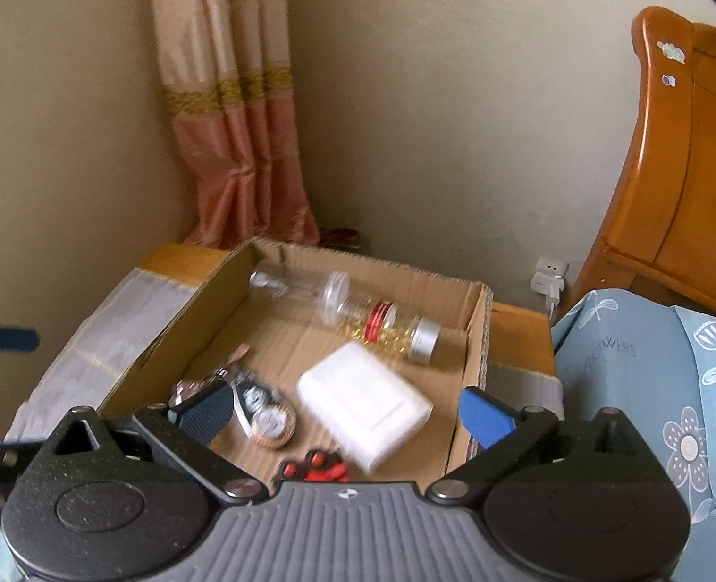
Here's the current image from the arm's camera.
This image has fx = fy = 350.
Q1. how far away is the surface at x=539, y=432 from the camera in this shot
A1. Approximately 73 mm

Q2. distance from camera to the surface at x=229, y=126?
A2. Approximately 559 mm

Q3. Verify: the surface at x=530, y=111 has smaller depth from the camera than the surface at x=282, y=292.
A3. No

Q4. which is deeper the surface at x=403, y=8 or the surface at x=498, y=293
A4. The surface at x=498, y=293

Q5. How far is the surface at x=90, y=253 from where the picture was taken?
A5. Approximately 521 mm

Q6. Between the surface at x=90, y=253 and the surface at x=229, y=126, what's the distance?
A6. Approximately 353 mm

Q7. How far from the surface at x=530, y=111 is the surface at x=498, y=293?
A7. Approximately 511 mm

